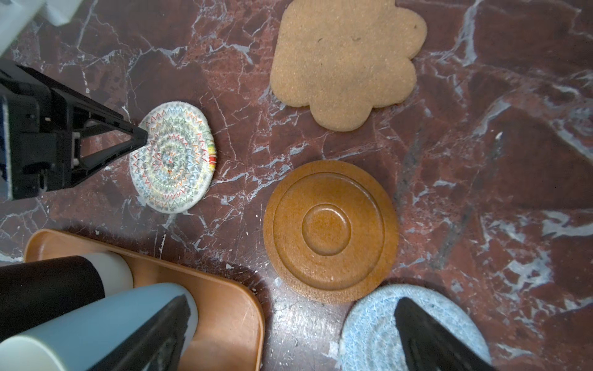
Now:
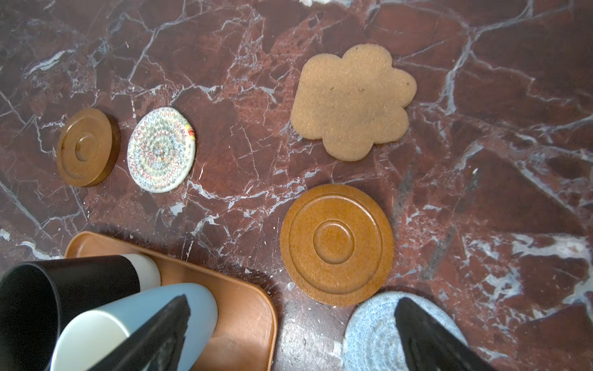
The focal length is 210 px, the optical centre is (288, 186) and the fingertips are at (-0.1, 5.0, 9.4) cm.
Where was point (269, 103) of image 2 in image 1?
[243, 65]
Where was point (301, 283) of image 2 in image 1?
[290, 279]
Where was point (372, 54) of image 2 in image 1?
out of view
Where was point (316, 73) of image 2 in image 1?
[299, 21]
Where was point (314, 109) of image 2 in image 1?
[298, 68]
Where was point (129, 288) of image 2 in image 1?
[98, 292]
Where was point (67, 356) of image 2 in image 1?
out of view
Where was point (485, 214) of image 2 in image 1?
[509, 188]
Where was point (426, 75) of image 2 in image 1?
[439, 14]
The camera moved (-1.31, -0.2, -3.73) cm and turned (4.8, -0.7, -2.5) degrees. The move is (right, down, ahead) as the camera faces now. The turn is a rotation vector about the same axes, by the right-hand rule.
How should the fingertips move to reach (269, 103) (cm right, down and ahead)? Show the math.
Match in image 1: (243, 65)
Lens distortion: small
Without the rotation = (243, 65) rotated by (-4.8, 0.7, 2.5) degrees = (252, 86)
Parallax in x = 252 − 269 = -17 px
Pixels from centre = 252 − 288 = -36 px
Depth = (focal length × move right − pixels from centre × move ahead) ÷ parallax = (210 × (-1.31) − (-36) × (-3.73)) ÷ (-17) = (-275.1 − 134.28) ÷ (-17) = -409.38 ÷ (-17) = 24.1 cm
Right of the camera ≈ -2.2 cm
Down from the camera ≈ -9.0 cm
Offset = (right, down, depth) − fingertips = (-2.2, -9.0, 24.1) − (-0.1, 5.0, 9.4) = (-2.1, -14.0, 14.7) cm
Between the fingers? no
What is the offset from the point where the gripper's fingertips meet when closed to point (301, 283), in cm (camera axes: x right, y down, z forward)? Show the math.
Match in image 1: (290, 279)
Lens distortion: small
Without the rotation = (290, 279) rotated by (-4.8, 0.7, 2.5) degrees = (288, 301)
Parallax in y = 301 − 283 = 18 px
Pixels from centre = 301 − 186 = 115 px
Depth = (focal length × move down − pixels from centre × move ahead) ÷ parallax = (210 × (-0.2) − 115 × (-3.73)) ÷ 18 = (-42 − (-428.95)) ÷ 18 = 386.95 ÷ 18 = 21.5 cm
Right of the camera ≈ 1.3 cm
Down from the camera ≈ 9.3 cm
Offset = (right, down, depth) − fingertips = (1.3, 9.3, 21.5) − (-0.1, 5.0, 9.4) = (1.4, 4.3, 12.1) cm
Between the fingers? no
